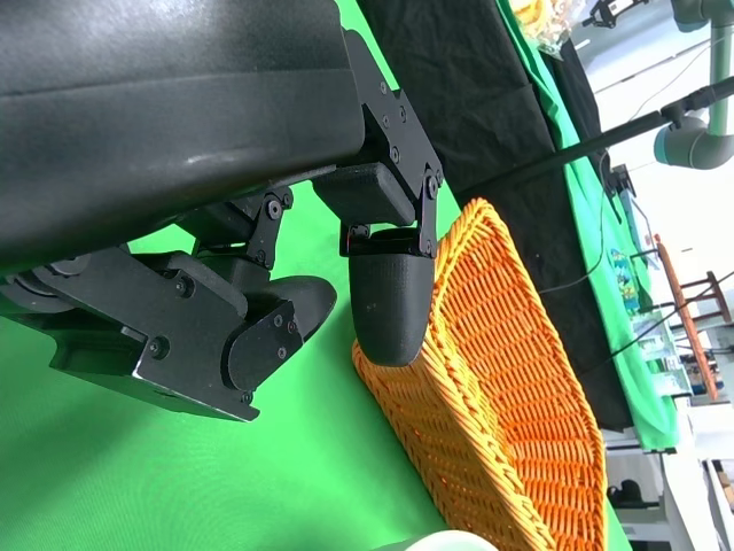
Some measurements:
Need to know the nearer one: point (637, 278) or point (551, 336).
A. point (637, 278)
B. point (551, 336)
B
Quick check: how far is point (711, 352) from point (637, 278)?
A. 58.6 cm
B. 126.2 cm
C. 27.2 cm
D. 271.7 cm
A
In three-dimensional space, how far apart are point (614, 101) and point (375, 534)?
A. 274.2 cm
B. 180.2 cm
B
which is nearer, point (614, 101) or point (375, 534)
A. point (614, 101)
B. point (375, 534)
B
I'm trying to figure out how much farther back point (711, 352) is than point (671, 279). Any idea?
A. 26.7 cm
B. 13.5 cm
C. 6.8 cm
A
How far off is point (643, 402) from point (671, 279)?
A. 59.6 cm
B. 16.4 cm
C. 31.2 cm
C
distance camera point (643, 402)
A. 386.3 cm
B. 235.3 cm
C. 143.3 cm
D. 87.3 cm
D
